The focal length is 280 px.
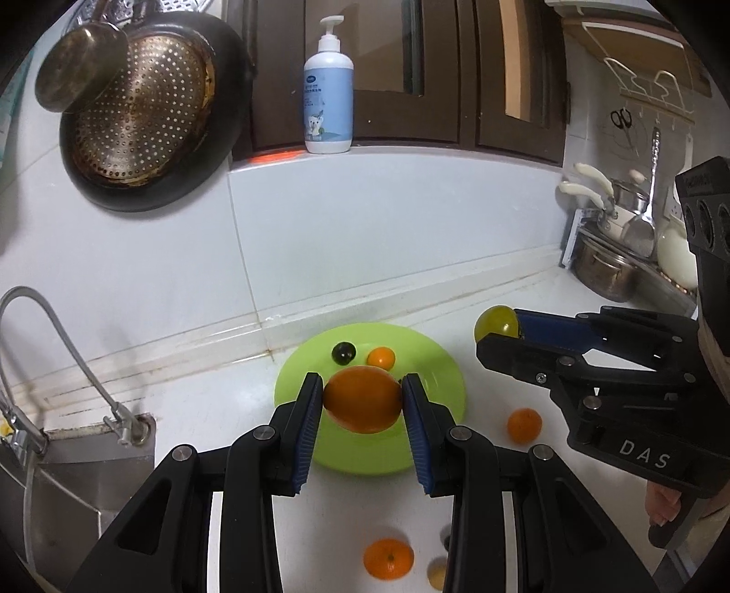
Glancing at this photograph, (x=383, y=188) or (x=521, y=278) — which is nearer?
(x=383, y=188)

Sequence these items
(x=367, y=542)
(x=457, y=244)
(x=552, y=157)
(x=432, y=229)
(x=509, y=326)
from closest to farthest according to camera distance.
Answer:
(x=509, y=326)
(x=367, y=542)
(x=432, y=229)
(x=457, y=244)
(x=552, y=157)

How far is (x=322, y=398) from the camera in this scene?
0.376 feet

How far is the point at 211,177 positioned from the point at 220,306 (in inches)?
6.36

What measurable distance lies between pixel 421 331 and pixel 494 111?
17.07 inches

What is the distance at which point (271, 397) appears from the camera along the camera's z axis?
314mm

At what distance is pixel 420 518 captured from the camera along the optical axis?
0.648 feet

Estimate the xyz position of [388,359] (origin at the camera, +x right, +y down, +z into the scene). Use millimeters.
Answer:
(31, 59, 329)

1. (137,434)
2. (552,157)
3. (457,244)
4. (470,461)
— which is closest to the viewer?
(470,461)

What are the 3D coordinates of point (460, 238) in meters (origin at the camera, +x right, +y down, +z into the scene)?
(0.161, -0.116, 0.429)

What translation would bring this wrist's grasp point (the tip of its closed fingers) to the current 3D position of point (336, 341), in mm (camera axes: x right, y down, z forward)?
(-33, 8, 239)

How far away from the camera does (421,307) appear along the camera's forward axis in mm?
452

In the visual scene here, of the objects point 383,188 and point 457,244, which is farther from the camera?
point 457,244

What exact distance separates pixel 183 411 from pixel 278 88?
425 millimetres

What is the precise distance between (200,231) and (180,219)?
2.8 centimetres

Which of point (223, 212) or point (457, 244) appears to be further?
point (457, 244)

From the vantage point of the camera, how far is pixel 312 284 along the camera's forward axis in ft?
1.203

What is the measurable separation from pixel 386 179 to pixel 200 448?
389 millimetres

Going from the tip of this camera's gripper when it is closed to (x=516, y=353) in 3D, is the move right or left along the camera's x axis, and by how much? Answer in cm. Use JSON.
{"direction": "right", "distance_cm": 6.8}

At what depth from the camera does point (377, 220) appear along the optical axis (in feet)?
1.155

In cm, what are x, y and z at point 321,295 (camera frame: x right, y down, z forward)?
(-5.6, -1.9, 38.1)

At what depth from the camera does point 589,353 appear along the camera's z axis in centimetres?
34.9

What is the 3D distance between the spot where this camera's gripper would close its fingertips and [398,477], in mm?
167

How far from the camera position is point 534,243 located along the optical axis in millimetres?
527

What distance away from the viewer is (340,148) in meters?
0.294

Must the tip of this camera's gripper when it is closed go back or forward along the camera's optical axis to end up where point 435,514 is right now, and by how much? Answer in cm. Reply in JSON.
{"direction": "forward", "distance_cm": 6.8}

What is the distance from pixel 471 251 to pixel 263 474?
0.471 m
